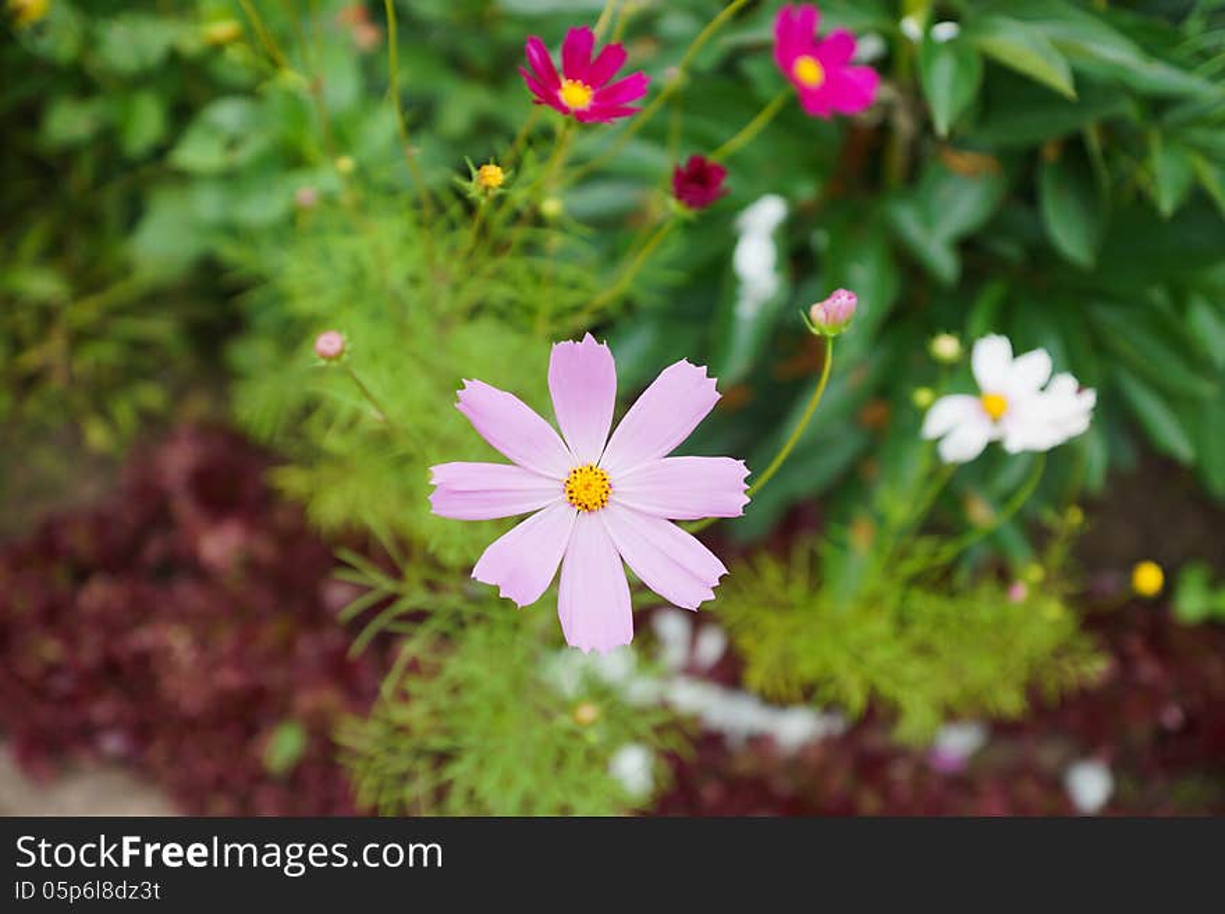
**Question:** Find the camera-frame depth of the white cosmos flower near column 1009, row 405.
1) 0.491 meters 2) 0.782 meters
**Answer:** 1

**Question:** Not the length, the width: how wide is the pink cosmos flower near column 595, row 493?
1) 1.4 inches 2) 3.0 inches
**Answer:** 2

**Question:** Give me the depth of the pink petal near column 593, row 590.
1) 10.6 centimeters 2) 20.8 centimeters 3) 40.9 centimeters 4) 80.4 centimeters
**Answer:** 3

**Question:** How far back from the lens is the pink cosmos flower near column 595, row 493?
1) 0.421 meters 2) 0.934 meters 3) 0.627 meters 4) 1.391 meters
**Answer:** 1

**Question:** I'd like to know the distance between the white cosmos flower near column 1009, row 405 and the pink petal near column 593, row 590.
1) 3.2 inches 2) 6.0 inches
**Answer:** 2

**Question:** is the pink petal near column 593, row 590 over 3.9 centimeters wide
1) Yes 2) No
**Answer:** 2

